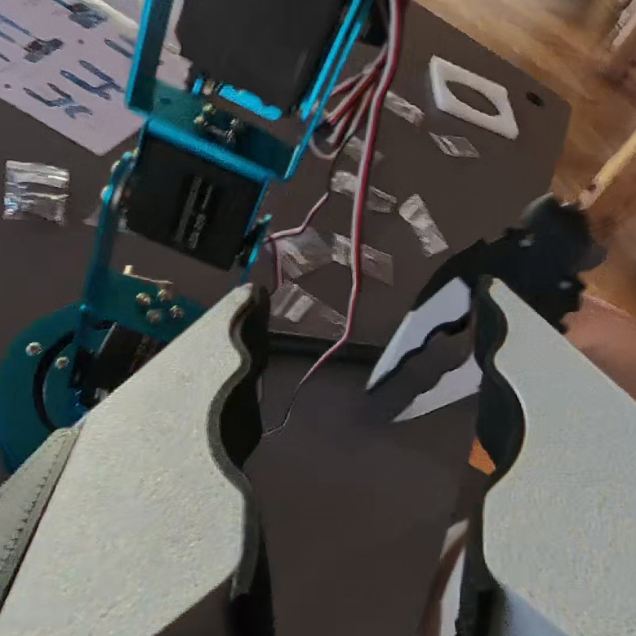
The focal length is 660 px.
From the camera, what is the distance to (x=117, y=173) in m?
0.235

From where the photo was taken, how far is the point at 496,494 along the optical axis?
0.079 m

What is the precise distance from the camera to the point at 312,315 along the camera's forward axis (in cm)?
52.0

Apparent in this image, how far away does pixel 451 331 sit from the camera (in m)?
0.461

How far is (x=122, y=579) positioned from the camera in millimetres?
73

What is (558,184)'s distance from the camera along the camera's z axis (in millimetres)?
3280

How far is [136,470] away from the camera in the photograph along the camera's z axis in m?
0.088
